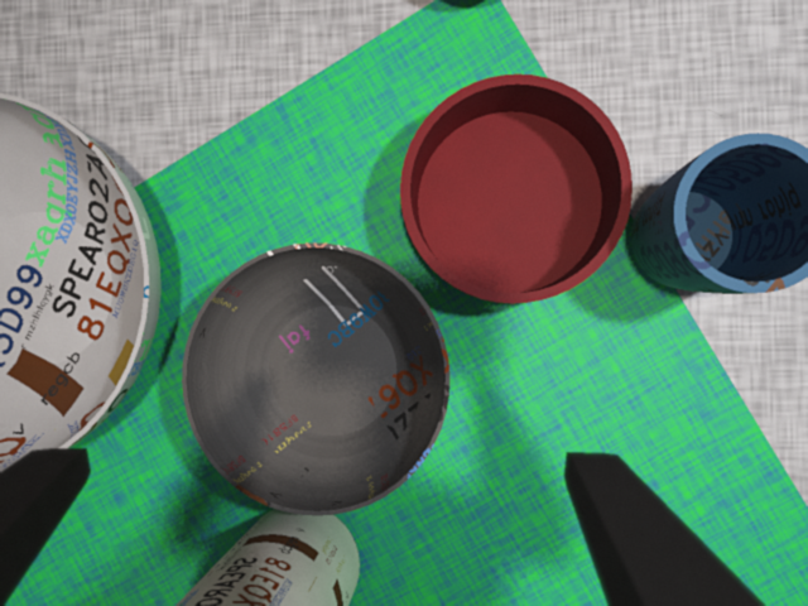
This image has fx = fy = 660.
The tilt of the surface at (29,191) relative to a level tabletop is 29°.
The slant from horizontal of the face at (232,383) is 49°.
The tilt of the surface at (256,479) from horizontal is 74°.
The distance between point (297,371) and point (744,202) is 20 cm.
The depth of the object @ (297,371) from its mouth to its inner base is 4 cm.
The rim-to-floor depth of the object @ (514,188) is 3 cm.
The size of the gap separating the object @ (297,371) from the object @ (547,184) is 1 cm.
